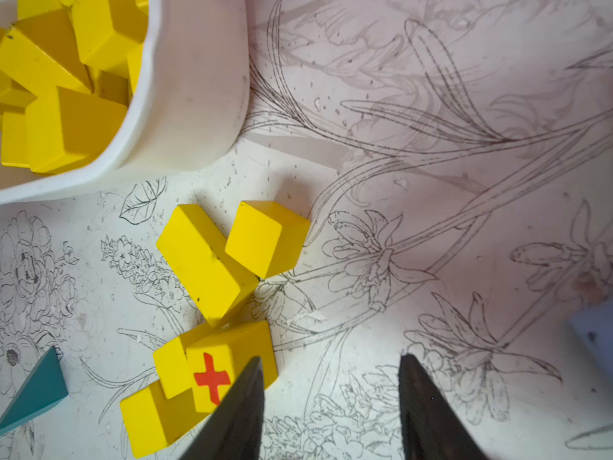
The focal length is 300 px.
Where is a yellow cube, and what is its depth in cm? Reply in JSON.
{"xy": [158, 417], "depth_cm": 15.2}
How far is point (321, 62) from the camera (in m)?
0.15
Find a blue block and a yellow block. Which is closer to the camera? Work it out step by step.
Blue block: at (42, 391), depth ≈ 23.4 cm
Yellow block: at (268, 233), depth ≈ 12.9 cm
Compare the depths: 12.9 < 23.4
Closer to the camera: yellow block
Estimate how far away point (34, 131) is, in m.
0.14
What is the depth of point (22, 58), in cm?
15.8
